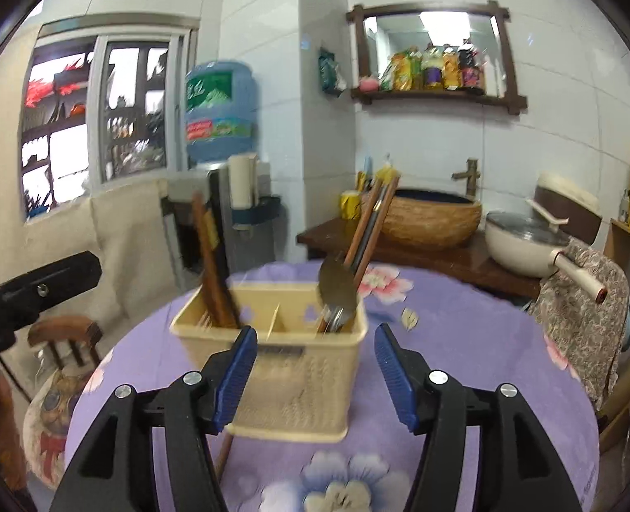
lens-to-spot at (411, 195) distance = 929 millimeters
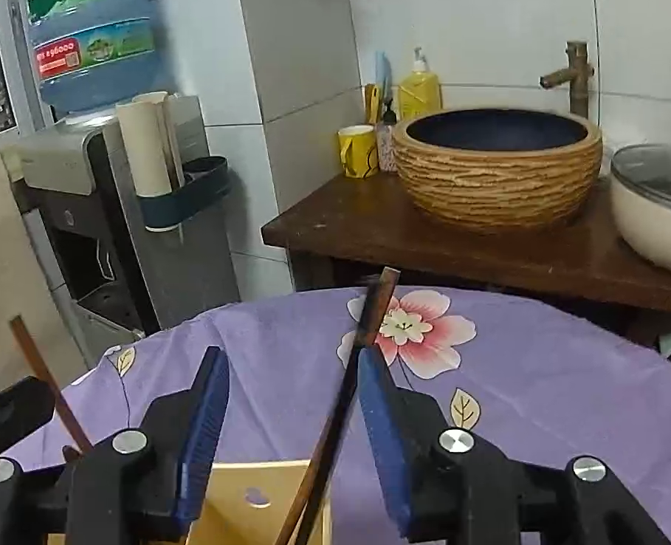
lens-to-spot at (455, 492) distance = 70 millimeters
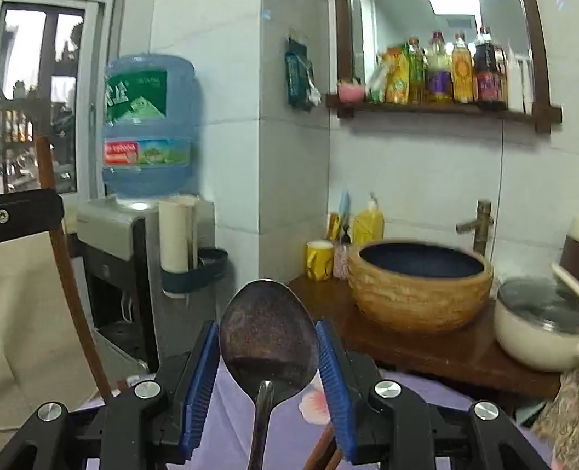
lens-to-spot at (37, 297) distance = 789 millimeters
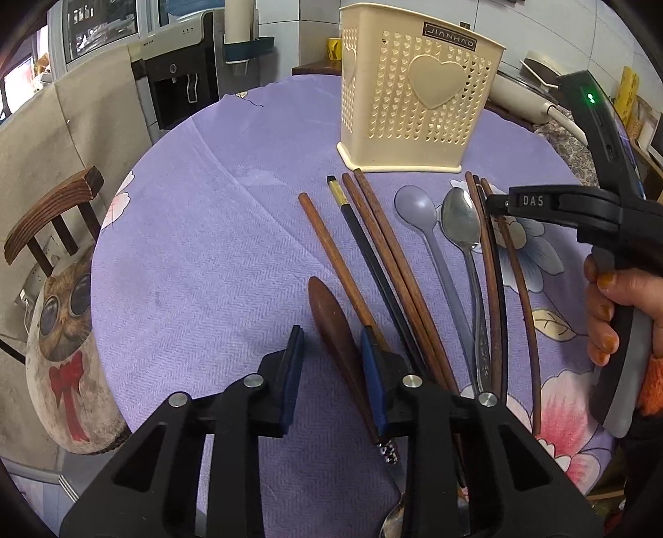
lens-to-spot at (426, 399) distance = 65 millimeters
